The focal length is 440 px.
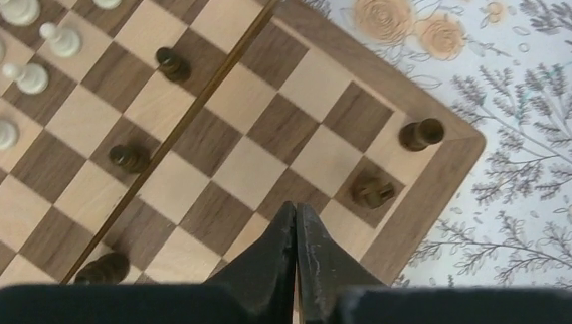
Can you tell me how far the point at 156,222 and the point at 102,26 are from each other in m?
0.114

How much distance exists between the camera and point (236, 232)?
0.239m

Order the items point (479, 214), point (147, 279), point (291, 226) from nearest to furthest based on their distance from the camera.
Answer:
point (291, 226) < point (147, 279) < point (479, 214)

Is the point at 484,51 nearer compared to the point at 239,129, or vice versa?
the point at 239,129

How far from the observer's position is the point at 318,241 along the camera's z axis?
0.104 metres

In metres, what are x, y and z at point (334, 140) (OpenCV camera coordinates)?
(0.027, -0.012, 0.244)

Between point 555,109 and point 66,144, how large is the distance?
0.980 ft

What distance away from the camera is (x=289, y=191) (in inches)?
9.51

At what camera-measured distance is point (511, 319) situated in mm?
31

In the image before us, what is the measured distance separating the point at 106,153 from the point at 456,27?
0.750 ft

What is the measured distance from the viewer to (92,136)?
240 millimetres

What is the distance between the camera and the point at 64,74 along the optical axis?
0.243 meters

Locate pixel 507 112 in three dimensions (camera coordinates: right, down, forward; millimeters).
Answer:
(143, -32, 275)

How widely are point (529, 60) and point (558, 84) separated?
0.025 metres

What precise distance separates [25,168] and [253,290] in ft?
0.698

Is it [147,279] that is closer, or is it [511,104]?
[147,279]

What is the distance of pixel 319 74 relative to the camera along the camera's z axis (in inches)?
9.70

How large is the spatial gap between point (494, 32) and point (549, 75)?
0.046m

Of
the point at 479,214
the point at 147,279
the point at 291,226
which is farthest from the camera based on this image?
the point at 479,214

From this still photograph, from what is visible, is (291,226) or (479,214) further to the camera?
(479,214)

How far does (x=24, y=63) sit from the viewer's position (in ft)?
0.796

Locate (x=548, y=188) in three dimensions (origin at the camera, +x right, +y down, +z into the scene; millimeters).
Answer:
(169, 17, 272)

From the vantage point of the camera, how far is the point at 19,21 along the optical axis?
9.45 inches
